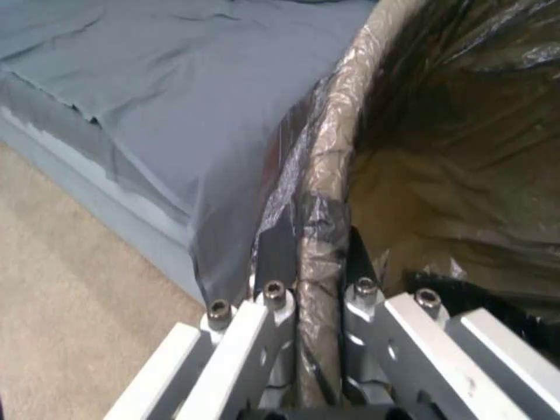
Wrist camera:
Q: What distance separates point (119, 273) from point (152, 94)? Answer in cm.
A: 33.7 cm
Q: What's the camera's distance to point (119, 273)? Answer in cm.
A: 65.1 cm
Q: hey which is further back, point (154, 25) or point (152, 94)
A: point (154, 25)
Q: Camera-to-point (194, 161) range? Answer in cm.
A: 37.4 cm
